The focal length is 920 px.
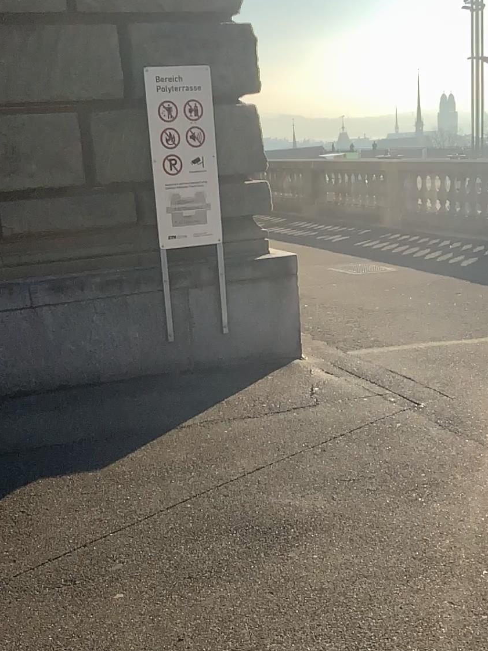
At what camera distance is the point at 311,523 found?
372cm

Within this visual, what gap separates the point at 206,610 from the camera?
3.07 metres

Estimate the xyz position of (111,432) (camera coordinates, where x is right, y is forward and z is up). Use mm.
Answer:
(-706, 4923, -570)

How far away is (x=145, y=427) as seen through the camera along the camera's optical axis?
16.4 feet

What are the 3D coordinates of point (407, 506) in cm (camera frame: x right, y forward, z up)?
(68, 385, -76)

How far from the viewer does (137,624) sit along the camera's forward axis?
300 centimetres

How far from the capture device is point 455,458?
4347 mm

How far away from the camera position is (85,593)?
321 centimetres

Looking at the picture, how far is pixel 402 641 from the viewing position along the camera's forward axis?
2.82m

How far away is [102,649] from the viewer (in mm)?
2851

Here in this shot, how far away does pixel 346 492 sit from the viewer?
13.2 feet
